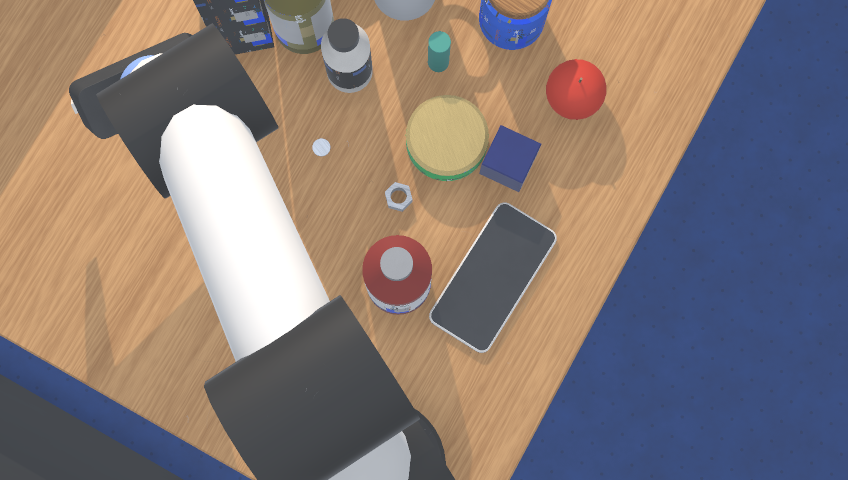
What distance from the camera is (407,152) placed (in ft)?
4.20

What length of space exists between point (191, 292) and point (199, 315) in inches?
1.00

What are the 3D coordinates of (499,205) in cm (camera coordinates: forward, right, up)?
(126.3, 7.8, 3.6)

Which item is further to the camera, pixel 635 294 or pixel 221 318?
pixel 635 294

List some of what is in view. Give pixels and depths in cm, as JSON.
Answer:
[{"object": "bottle", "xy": [347, 56], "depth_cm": 119.3}, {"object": "can", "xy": [447, 137], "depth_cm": 124.7}]

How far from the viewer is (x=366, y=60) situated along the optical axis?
121.8cm

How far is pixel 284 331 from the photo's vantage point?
0.83 m

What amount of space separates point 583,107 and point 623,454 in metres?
0.82

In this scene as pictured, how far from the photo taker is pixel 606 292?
1.26m

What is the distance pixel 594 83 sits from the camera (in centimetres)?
123.7

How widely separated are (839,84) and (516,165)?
981mm

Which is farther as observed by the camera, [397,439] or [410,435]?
[410,435]

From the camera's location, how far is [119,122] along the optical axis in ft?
3.12

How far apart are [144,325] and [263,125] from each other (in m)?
0.35

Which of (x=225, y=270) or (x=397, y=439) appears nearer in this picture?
(x=225, y=270)

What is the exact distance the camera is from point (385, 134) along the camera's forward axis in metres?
1.28

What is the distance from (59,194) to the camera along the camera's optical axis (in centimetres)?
127.0

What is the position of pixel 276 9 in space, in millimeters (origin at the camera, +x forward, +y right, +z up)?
(1173, -141, 221)
